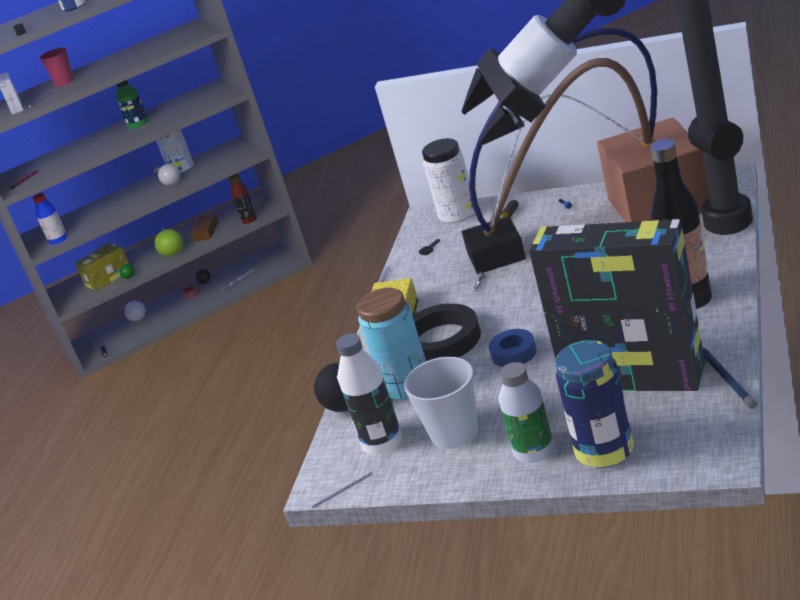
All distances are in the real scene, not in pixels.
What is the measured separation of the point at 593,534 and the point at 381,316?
3.200 feet

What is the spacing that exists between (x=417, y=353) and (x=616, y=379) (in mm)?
325

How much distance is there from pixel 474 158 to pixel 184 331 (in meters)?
1.80

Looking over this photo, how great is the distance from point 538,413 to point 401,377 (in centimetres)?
24.2

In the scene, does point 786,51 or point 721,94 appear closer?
point 721,94

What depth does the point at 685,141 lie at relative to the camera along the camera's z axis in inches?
73.59

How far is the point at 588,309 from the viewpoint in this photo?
153.2 cm

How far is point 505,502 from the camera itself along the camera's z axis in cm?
147.8

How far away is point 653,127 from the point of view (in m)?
1.87

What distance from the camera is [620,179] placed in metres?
1.86

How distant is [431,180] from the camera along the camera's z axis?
2034 mm

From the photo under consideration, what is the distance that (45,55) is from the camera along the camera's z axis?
320.8 cm

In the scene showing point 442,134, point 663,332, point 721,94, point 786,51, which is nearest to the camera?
point 663,332

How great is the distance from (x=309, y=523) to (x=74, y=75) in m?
2.01

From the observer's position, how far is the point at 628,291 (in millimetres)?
1498

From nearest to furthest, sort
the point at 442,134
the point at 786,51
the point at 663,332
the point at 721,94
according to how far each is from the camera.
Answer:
the point at 663,332 → the point at 721,94 → the point at 442,134 → the point at 786,51

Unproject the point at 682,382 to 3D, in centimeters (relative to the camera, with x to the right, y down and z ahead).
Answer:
(34.0, 9.9, 154.8)

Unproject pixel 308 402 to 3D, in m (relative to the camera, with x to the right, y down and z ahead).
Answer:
(-0.215, 0.241, 3.032)

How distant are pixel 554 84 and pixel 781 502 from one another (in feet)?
2.98

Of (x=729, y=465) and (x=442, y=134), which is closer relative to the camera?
(x=729, y=465)

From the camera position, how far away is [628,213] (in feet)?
6.17

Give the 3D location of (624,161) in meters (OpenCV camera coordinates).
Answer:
(0.325, -0.201, 1.866)
